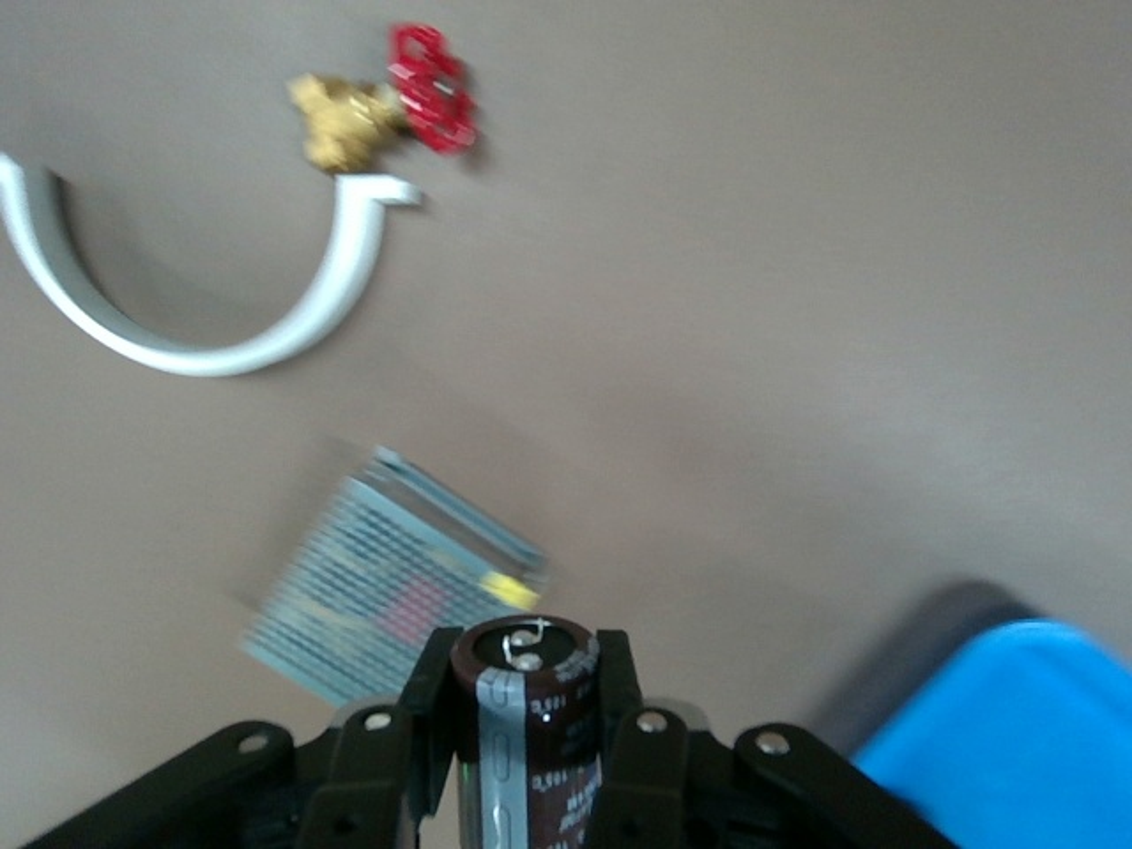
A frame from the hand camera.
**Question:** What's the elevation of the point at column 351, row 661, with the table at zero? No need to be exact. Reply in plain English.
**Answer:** Measured up from the table, the point at column 351, row 661 is at 34 mm.

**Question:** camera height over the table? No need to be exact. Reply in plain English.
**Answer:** The camera is 336 mm above the table.

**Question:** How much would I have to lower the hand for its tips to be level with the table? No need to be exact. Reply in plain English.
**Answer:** The tool tip's height over the table is 190 mm.

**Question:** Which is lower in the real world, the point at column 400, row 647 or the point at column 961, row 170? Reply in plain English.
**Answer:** Of the point at column 400, row 647 and the point at column 961, row 170, the point at column 961, row 170 is lower.

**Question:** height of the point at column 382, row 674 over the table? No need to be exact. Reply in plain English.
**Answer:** Measured up from the table, the point at column 382, row 674 is at 35 mm.

